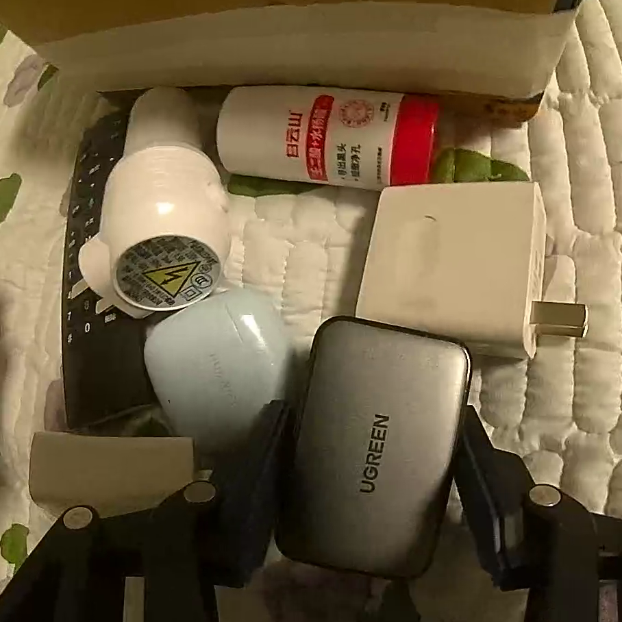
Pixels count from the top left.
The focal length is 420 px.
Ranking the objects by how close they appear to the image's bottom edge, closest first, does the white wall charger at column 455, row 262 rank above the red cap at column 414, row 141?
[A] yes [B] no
A
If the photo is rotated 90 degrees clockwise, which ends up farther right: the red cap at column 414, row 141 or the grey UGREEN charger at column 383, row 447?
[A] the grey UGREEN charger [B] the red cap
B
